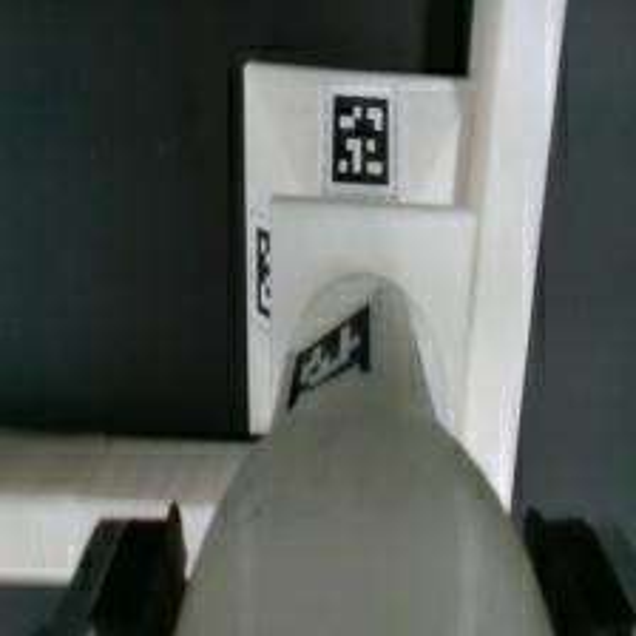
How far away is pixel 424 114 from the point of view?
0.166 metres

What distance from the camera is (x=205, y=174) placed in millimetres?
182

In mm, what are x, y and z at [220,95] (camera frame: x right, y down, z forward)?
(-40, -48, 177)

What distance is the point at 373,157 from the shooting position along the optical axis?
6.47 inches

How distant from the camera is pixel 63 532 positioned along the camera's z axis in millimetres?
179

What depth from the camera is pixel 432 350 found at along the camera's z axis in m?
0.128

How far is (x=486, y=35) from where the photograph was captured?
158 millimetres

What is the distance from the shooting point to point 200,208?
0.605 feet

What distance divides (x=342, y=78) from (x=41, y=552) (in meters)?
0.159

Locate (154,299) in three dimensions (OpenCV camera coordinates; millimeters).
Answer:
(-71, -3, 191)

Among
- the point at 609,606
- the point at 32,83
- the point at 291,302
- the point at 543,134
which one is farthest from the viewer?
the point at 32,83

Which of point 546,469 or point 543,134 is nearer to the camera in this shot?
point 543,134

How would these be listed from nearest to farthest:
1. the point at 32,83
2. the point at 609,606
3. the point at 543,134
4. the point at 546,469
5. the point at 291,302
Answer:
1. the point at 609,606
2. the point at 291,302
3. the point at 543,134
4. the point at 32,83
5. the point at 546,469

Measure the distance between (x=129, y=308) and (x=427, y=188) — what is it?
12.6 centimetres

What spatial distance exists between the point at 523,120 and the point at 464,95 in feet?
0.080

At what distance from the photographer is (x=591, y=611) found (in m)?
0.074

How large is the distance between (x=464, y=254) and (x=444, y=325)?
1.3cm

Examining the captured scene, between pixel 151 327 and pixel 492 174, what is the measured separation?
0.461 ft

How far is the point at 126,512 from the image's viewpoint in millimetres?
176

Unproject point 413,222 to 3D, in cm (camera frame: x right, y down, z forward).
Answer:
(2.5, -1.4, 12.3)

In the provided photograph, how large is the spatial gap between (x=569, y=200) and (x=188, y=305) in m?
0.160

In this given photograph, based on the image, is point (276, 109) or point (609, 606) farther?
point (276, 109)

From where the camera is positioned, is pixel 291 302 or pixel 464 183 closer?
pixel 291 302
